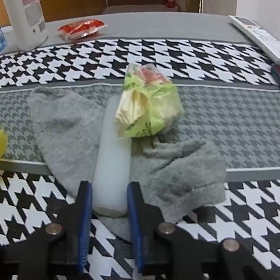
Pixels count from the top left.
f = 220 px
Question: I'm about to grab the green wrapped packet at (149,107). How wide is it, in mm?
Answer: 44 mm.

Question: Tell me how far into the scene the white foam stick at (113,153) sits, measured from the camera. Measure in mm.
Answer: 141 mm.

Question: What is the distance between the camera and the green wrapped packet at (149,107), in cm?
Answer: 14.3 cm.

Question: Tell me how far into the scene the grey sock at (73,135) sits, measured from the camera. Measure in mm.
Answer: 166 mm.

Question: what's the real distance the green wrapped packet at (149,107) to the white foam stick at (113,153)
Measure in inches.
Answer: 1.5 in.

